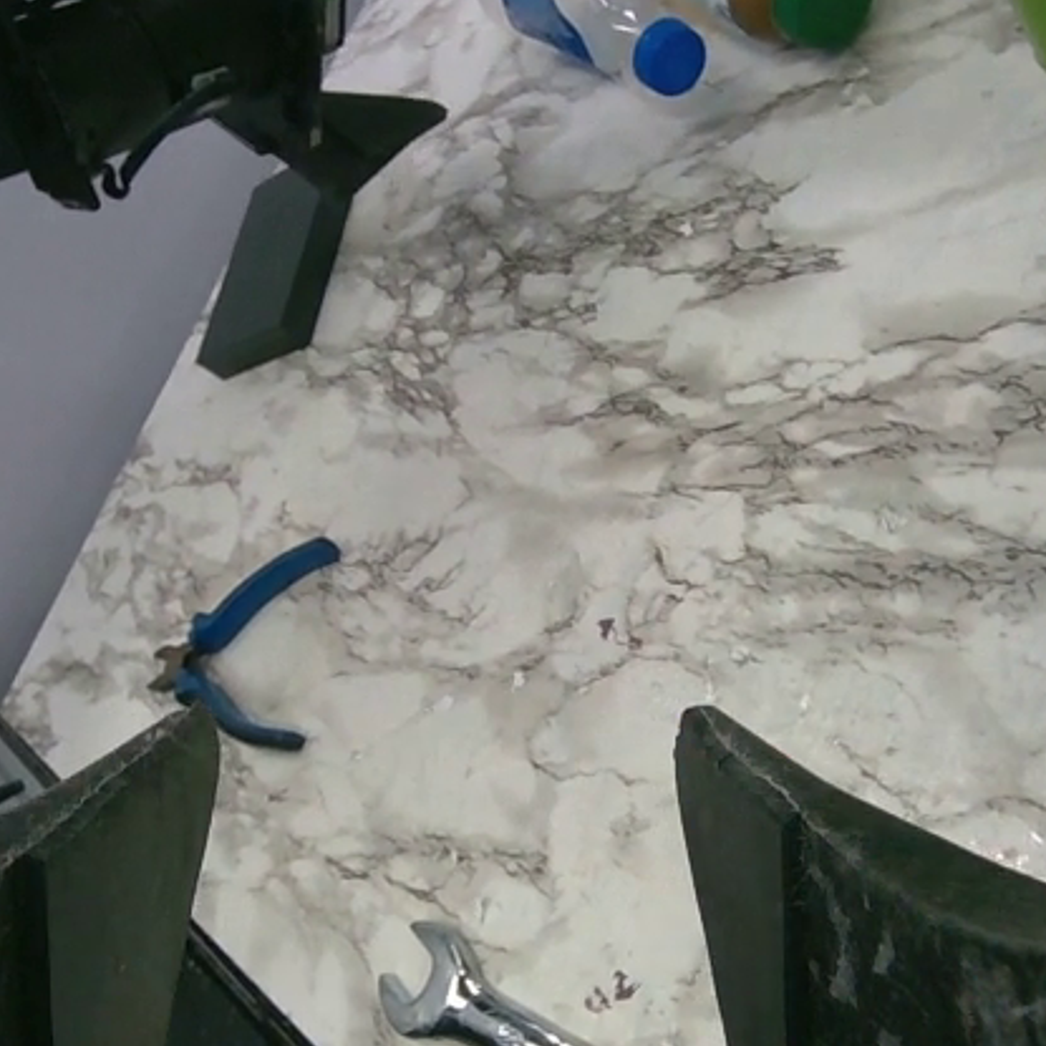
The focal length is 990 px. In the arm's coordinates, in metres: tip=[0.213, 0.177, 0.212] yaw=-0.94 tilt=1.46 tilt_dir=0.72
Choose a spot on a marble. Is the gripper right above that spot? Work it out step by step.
Marble: pixel (830, 402)
Spot straight below the gripper: (909, 949)
Error right in the image ≈ 0.018 m (measured in the arm's xy plane; from this camera angle, the point appears left of the landing spot)
Error up in the image ≈ 0.194 m
Image right, in the arm's axes = (cos(yaw), sin(yaw)) = (cos(-0.94), sin(-0.94)) = (0.590, -0.808)
Image up, in the arm's axes = (-sin(yaw), cos(yaw)) = (0.808, 0.590)
Move = error right · image right + error up · image up = 0.018 · (0.590, -0.808) + 0.194 · (0.808, 0.590) = (0.167, 0.100) m
Goal = tip + move = (0.213, 0.177) + (0.167, 0.100) = (0.380, 0.277) m
Length of the move = √(0.167² + 0.100²) = 0.195 m
Lined up (within 0.02 m)? 0.195 ≥ 0.02, so no
